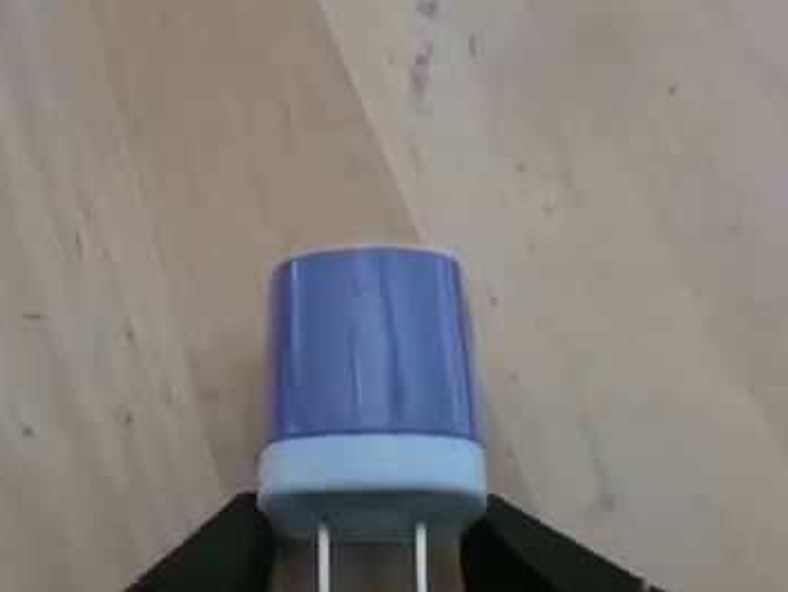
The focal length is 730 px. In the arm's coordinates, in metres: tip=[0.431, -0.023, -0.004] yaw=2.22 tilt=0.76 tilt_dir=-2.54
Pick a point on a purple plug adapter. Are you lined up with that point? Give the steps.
Purple plug adapter: at (371, 396)
Spot straight below the gripper: (367, 519)
Gap right in the image ≈ -0.003 m
Gap up in the image ≈ 0.008 m
Image right, in the arm's axes = (cos(yaw), sin(yaw)) = (cos(2.22), sin(2.22)) = (-0.605, 0.797)
Image up, in the arm's axes = (-sin(yaw), cos(yaw)) = (-0.797, -0.605)
Move = gap right * image right + gap up * image up = -0.003 * (-0.605, 0.797) + 0.008 * (-0.797, -0.605) = (-0.005, -0.007) m
Goal = tip + move = (0.431, -0.023) + (-0.005, -0.007) = (0.426, -0.030) m
Distance to move = sqrt((-0.005)^2 + (-0.007)^2) = 0.009 m
Lined up (within 0.02 m)? 0.009 < 0.02, so yes
